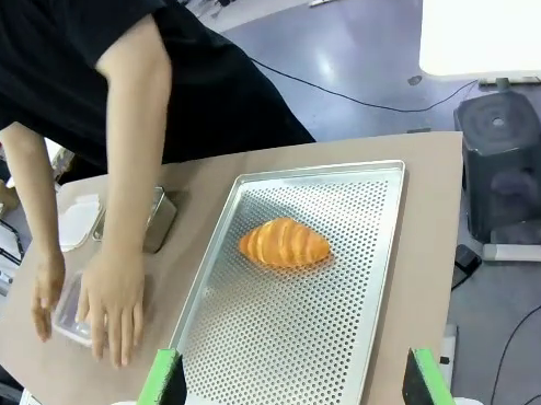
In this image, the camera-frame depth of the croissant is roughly 52.9cm.
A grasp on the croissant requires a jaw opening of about 7.2cm.
